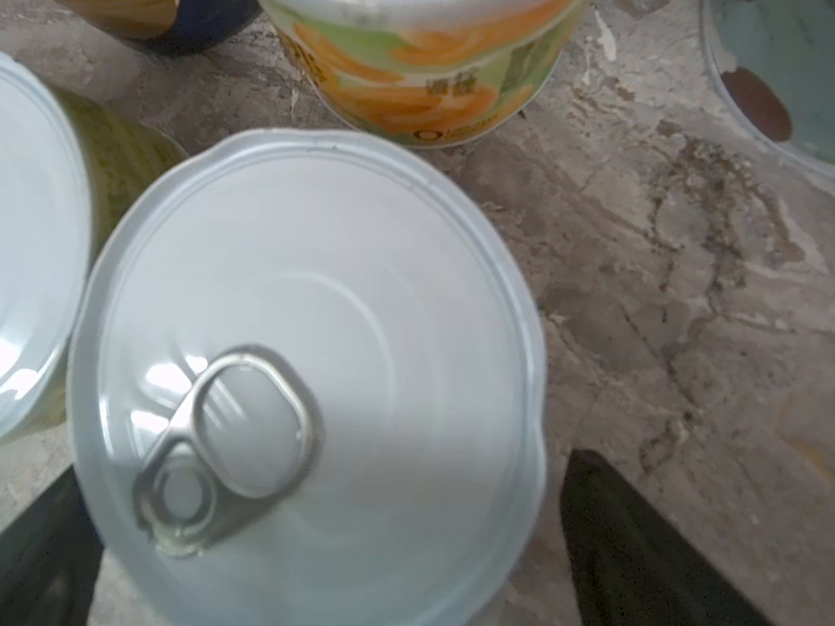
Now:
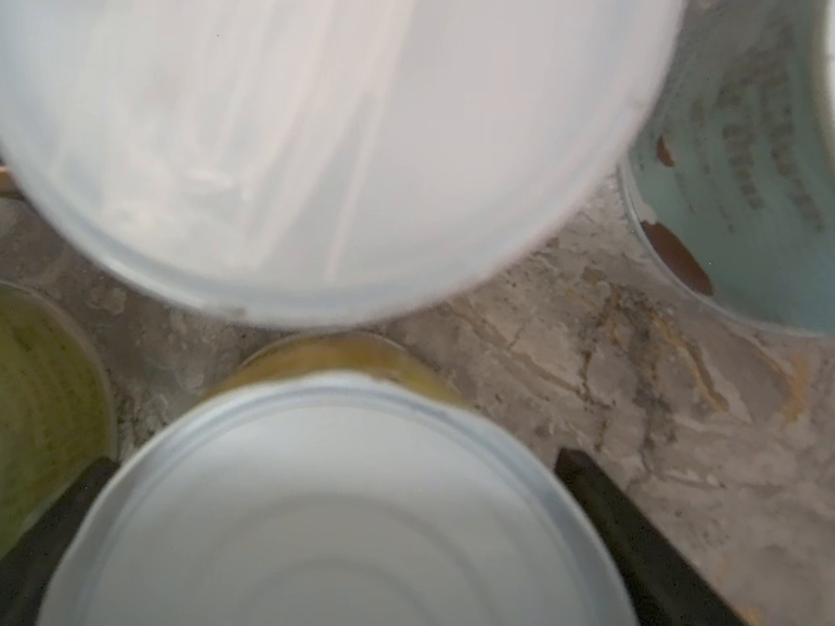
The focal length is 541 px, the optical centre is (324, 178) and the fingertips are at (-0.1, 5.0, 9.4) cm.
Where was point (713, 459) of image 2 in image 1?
[783, 304]
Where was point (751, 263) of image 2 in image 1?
[828, 74]
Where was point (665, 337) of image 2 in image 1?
[740, 188]
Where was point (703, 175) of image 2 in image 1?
out of view
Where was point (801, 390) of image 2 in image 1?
out of view
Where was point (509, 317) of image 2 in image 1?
[581, 164]
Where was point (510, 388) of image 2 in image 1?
[578, 228]
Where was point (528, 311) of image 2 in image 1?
[600, 159]
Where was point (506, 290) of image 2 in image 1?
[579, 138]
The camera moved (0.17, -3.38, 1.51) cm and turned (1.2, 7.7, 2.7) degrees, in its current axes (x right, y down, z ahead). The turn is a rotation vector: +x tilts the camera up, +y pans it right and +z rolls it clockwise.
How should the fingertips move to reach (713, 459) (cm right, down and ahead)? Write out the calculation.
Same point in image 1: (783, 304)
Lens distortion: small
Corrected for the turn = (783, 304) rotated by (-1.2, -7.7, -2.7) degrees = (677, 285)
Shift in y = 285 − 459 = -174 px
Pixels from centre = 285 − 178 = 107 px
Depth = (focal length × move down − pixels from centre × move ahead) ÷ shift = (541 × (-3.38) − 107 × 1.51) ÷ (-174) = (-1828.58 − 161.57) ÷ (-174) = -1990.15 ÷ (-174) = 11.4 cm
Right of the camera ≈ 8.2 cm
Down from the camera ≈ 5.6 cm
From the fingertips = (right, down, depth) − fingertips = (8.2, 5.6, 11.4) − (-0.1, 5.0, 9.4) = (8.3, 0.6, 2.0) cm
If I closed now, would that point be between the fingertips? no
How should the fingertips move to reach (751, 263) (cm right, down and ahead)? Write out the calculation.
Same point in image 1: (828, 74)
Lens distortion: small
Corrected for the turn = (828, 74) rotated by (-1.2, -7.7, -2.7) degrees = (701, 76)
Shift in y = 76 − 263 = -187 px
Pixels from centre = 76 − 178 = -102 px
Depth = (focal length × move down − pixels from centre × move ahead) ÷ shift = (541 × (-3.38) − (-102) × 1.51) ÷ (-187) = (-1828.58 − (-154.02)) ÷ (-187) = -1674.56 ÷ (-187) = 9.0 cm
Right of the camera = (x − centre x) × depth ÷ focal length = (751 − 324) × 9.0 ÷ 541 = 7.1 cm
Down from the camera = (y − centre y) × depth ÷ focal length = (263 − 178) × 9.0 ÷ 541 = 1.4 cm
From the fingertips = (right, down, depth) − fingertips = (7.1, 1.4, 9.0) − (-0.1, 5.0, 9.4) = (7.2, -3.6, -0.4) cm
If I closed now, would that point be between the fingertips? no
